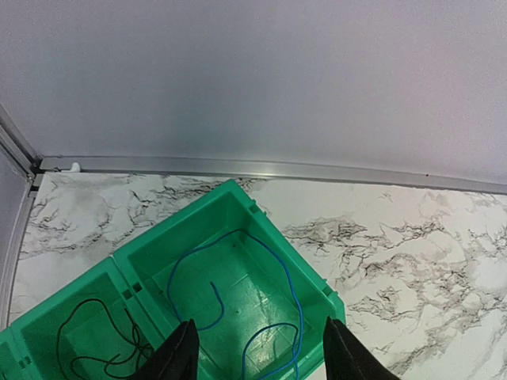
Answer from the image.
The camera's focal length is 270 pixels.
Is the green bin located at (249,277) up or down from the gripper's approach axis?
down
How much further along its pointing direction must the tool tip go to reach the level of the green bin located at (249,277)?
14 centimetres
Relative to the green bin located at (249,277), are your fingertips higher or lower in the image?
lower
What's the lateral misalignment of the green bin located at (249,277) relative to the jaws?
1 centimetre to the left
